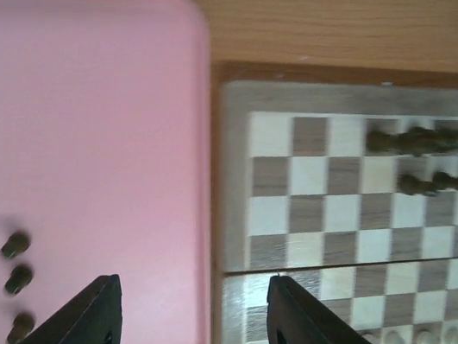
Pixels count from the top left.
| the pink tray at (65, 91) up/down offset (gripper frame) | 2.4 cm up |
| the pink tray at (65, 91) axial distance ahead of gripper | 17.2 cm |
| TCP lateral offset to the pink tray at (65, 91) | 9.4 cm to the left |
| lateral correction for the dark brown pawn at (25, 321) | Left |
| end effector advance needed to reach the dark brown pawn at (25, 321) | 10.7 cm |
